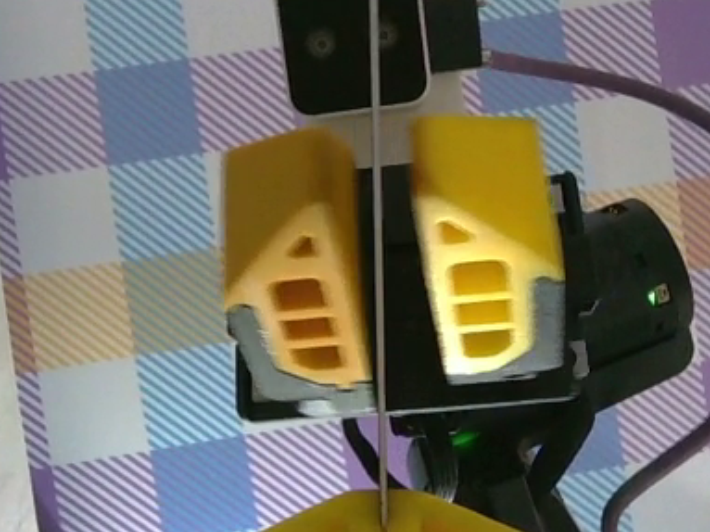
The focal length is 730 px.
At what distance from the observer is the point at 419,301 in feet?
0.621

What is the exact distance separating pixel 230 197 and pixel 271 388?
0.154ft

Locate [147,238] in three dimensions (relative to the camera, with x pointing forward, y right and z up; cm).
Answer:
(67.2, -18.9, 2.6)

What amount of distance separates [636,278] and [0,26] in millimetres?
625

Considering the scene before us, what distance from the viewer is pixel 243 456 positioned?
0.677 meters

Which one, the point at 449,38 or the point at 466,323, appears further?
the point at 449,38

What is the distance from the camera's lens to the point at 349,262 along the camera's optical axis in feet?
0.448

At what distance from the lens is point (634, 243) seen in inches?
10.44

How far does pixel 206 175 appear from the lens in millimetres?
673

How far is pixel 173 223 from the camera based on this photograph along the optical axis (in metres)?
0.673

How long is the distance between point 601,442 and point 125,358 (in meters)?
0.454

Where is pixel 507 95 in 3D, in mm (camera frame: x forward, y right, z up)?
(680, 144, 161)

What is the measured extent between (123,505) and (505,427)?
1.642 feet

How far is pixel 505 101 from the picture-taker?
0.680 meters

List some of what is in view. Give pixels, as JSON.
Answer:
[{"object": "credit card", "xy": [377, 180]}]

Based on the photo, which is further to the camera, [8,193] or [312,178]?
[8,193]

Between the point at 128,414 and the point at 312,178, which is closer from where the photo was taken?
the point at 312,178

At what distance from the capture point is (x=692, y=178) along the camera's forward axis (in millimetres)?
689
